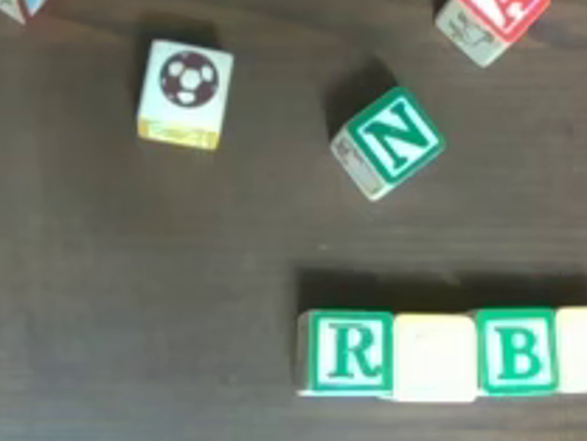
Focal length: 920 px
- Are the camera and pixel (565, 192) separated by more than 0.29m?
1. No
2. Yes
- 2. Yes
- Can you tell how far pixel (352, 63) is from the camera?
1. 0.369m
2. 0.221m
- 1. 0.369m
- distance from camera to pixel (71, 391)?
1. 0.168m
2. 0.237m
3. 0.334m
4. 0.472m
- 3. 0.334m
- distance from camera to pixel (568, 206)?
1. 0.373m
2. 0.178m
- 1. 0.373m
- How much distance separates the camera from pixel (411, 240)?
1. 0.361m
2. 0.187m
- 1. 0.361m
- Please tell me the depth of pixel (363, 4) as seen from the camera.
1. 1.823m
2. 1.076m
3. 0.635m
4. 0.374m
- 4. 0.374m
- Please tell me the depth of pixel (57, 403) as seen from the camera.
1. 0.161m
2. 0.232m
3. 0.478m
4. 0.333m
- 4. 0.333m
